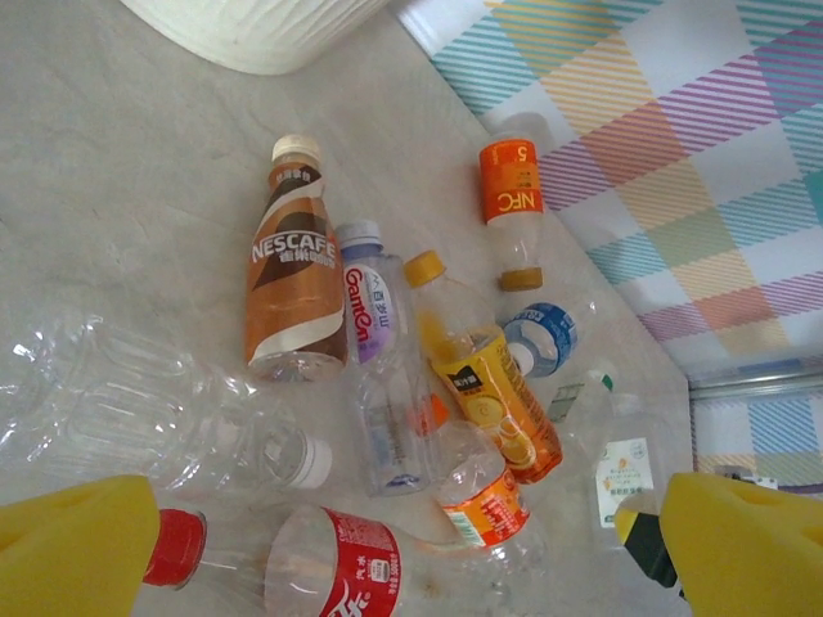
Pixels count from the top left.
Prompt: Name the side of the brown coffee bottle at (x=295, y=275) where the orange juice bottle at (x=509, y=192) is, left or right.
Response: right

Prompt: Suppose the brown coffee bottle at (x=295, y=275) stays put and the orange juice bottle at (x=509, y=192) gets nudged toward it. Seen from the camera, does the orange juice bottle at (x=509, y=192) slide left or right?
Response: left

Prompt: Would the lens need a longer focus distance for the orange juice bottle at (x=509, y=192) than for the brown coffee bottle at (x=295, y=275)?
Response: yes

